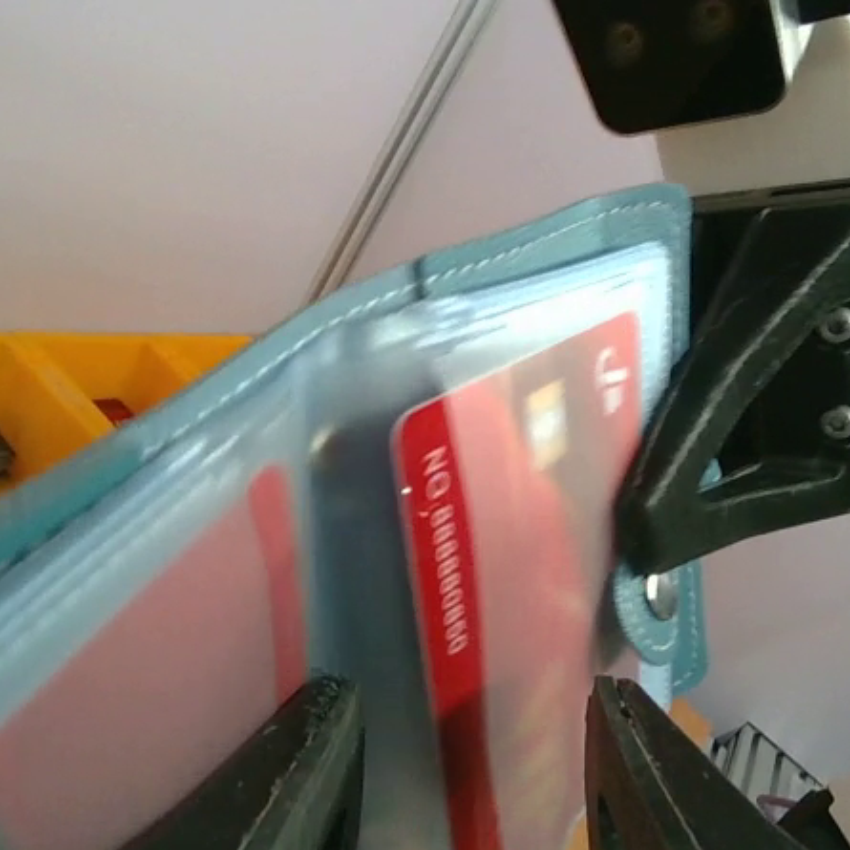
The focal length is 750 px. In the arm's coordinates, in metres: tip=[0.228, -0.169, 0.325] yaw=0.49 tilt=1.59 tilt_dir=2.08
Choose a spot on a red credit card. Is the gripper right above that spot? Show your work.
Red credit card: at (514, 459)
Where the gripper would land: (472, 717)
Offset right in the image ≈ -0.012 m, ignoring height (the point only appears right of the landing spot because of the viewpoint)
Offset up in the image ≈ 0.010 m
Image right, in the arm's axes = (cos(yaw), sin(yaw)) = (cos(0.49), sin(0.49)) = (0.882, 0.471)
Image up, in the arm's axes = (-sin(yaw), cos(yaw)) = (-0.471, 0.882)
Move = offset right × image right + offset up × image up = -0.012 × (0.882, 0.471) + 0.010 × (-0.471, 0.882) = (-0.015, 0.003) m
Goal = tip + move = (0.228, -0.169) + (-0.015, 0.003) = (0.213, -0.166) m
Distance to move = √((-0.015)² + 0.003²) = 0.015 m
Lined up (within 0.02 m)? 0.015 < 0.02, so yes
